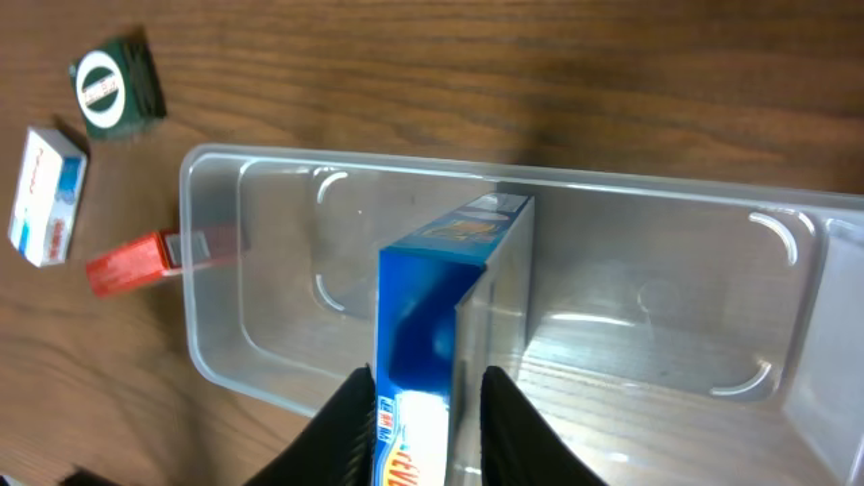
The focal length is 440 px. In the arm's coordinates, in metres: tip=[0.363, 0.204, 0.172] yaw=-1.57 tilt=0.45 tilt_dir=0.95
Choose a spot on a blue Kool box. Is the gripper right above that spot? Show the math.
Blue Kool box: pixel (442, 358)
Where the gripper would land: (426, 401)
Gap right in the picture ≈ 0.004 m
Gap up in the picture ≈ 0.011 m
Picture right, in the arm's axes = (cos(yaw), sin(yaw)) = (cos(-1.57), sin(-1.57)) = (0.001, -1.000)
Picture up, in the arm's axes = (-sin(yaw), cos(yaw)) = (1.000, 0.001)
Move = gap right × picture right + gap up × picture up = 0.004 × (0.001, -1.000) + 0.011 × (1.000, 0.001) = (0.011, -0.004) m
New position = tip + move = (0.363, 0.204) + (0.011, -0.004) = (0.374, 0.200) m
Length of the move = √(0.011² + (-0.004)²) = 0.012 m
Lined up (within 0.02 m)? 0.012 < 0.02, so yes
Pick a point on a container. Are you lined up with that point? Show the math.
Container: pixel (689, 377)
Where the gripper would land: (426, 401)
Gap right in the picture ≈ 0.085 m
Gap up in the picture ≈ -0.065 m, after correcting for the viewing angle (in raw pixels, the point is above the landing spot)
Picture right, in the arm's axes = (cos(yaw), sin(yaw)) = (cos(-1.57), sin(-1.57)) = (0.001, -1.000)
Picture up, in the arm's axes = (-sin(yaw), cos(yaw)) = (1.000, 0.001)
Move = gap right × picture right + gap up × picture up = 0.085 × (0.001, -1.000) + (-0.065) × (1.000, 0.001) = (-0.065, -0.085) m
New position = tip + move = (0.363, 0.204) + (-0.065, -0.085) = (0.298, 0.119) m
Length of the move = √((-0.065)² + (-0.085)²) = 0.107 m
Lined up (within 0.02 m)? 0.107 ≥ 0.02, so no
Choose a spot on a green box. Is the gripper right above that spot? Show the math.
Green box: pixel (115, 85)
Where the gripper would land: (426, 401)
Gap right in the picture ≈ -0.319 m
Gap up in the picture ≈ 0.110 m
Picture right, in the arm's axes = (cos(yaw), sin(yaw)) = (cos(-1.57), sin(-1.57)) = (0.001, -1.000)
Picture up, in the arm's axes = (-sin(yaw), cos(yaw)) = (1.000, 0.001)
Move = gap right × picture right + gap up × picture up = -0.319 × (0.001, -1.000) + 0.110 × (1.000, 0.001) = (0.110, 0.319) m
New position = tip + move = (0.363, 0.204) + (0.110, 0.319) = (0.473, 0.523) m
Length of the move = √(0.110² + 0.319²) = 0.337 m
Lined up (within 0.02 m)? 0.337 ≥ 0.02, so no
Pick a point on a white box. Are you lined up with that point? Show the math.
White box: pixel (56, 161)
Where the gripper would land: (426, 401)
Gap right in the picture ≈ -0.412 m
Gap up in the picture ≈ 0.053 m
Picture right, in the arm's axes = (cos(yaw), sin(yaw)) = (cos(-1.57), sin(-1.57)) = (0.001, -1.000)
Picture up, in the arm's axes = (-sin(yaw), cos(yaw)) = (1.000, 0.001)
Move = gap right × picture right + gap up × picture up = -0.412 × (0.001, -1.000) + 0.053 × (1.000, 0.001) = (0.053, 0.412) m
New position = tip + move = (0.363, 0.204) + (0.053, 0.412) = (0.416, 0.616) m
Length of the move = √(0.053² + 0.412²) = 0.415 m
Lined up (within 0.02 m)? 0.415 ≥ 0.02, so no
